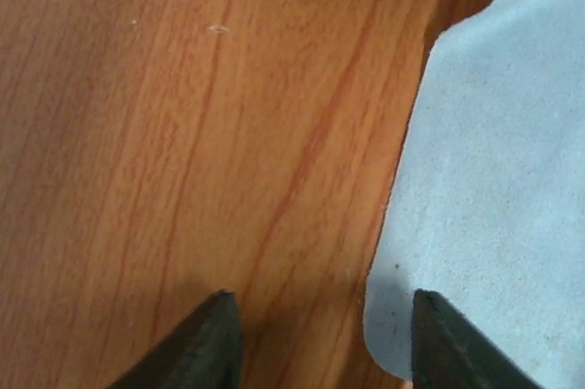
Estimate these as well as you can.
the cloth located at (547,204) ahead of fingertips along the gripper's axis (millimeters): 20
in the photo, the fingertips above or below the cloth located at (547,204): below
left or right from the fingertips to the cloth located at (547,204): right
